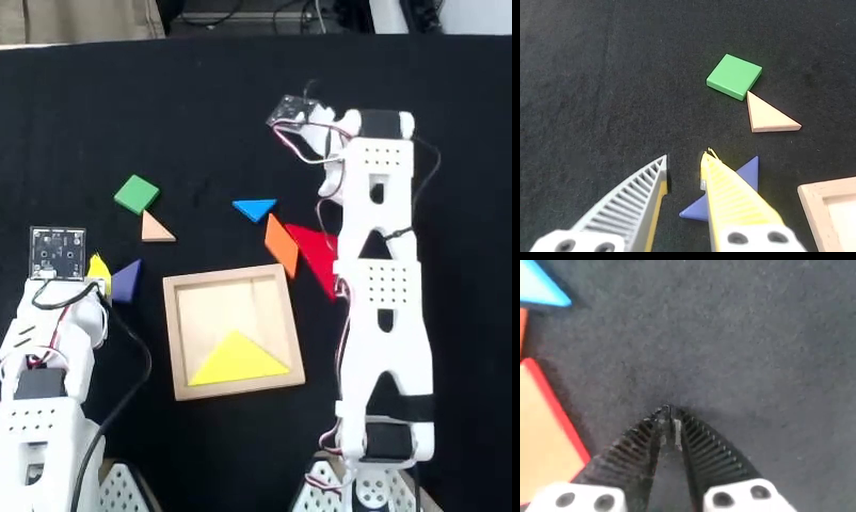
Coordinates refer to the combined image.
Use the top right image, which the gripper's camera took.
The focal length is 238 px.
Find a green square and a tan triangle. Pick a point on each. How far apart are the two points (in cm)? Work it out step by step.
Green square: pixel (734, 77), depth ≈ 20.2 cm
Tan triangle: pixel (771, 119), depth ≈ 17.9 cm
Offset in the image plane ≈ 4.2 cm
Depth offset = 20.2 − 17.9 = 2.3 cm
Straight-line distance = √(offset in the image plane² + depth offset²) = √(4.2² + 2.3²) = 4.8 cm
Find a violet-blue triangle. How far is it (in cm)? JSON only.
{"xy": [748, 174], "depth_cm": 15.6}
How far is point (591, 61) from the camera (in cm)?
24.0
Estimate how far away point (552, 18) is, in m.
0.28
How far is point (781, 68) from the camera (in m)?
0.21
